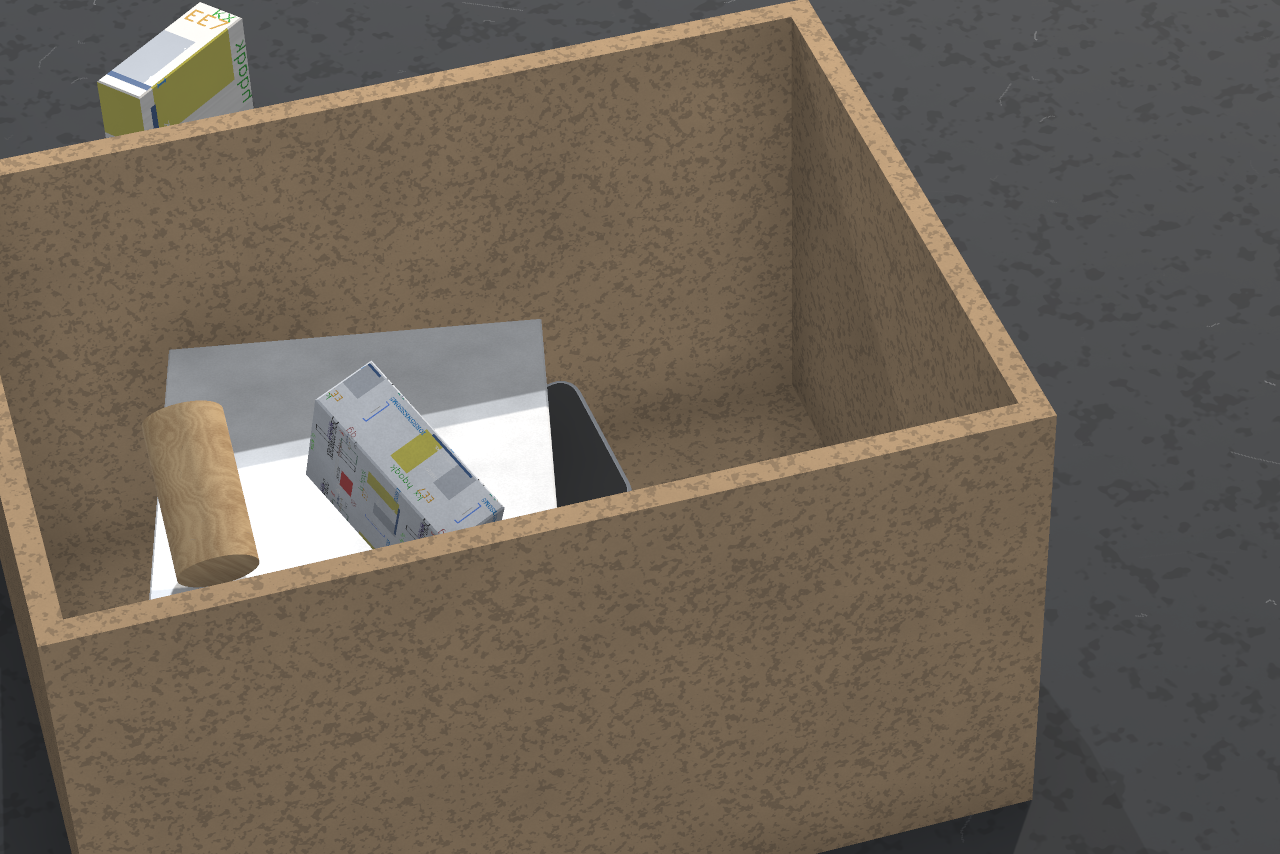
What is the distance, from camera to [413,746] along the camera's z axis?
4.562ft

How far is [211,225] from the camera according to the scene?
5.130 feet

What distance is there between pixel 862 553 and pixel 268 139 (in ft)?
1.110

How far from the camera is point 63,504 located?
5.383ft

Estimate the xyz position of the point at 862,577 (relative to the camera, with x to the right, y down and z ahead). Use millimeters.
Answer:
(88, 60, 1404)

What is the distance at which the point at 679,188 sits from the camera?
1.629 m

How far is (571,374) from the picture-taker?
1.682m

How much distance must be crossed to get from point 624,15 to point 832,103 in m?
0.441

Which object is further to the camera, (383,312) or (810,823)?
(383,312)

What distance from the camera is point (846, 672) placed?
4.715 feet

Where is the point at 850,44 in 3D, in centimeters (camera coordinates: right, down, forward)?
(11.5, -21.0, 194.5)

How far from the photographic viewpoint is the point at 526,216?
1.613 meters

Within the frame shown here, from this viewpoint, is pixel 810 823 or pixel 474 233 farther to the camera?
pixel 474 233

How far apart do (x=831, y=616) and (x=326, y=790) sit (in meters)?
0.212

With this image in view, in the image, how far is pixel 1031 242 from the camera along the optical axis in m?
1.810

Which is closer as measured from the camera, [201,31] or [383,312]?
[383,312]

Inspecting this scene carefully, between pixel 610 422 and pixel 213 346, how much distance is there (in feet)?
0.731
